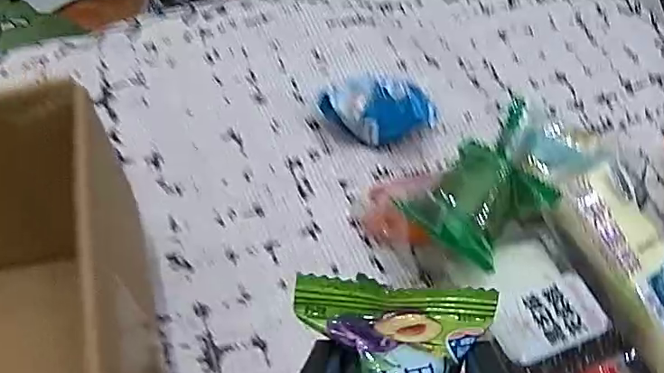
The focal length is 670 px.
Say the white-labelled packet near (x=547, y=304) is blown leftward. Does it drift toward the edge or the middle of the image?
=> the middle
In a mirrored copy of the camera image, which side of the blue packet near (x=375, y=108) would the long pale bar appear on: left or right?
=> left
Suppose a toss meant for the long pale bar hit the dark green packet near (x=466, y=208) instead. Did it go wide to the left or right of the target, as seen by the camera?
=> left
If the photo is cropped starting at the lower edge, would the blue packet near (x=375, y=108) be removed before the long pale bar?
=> no
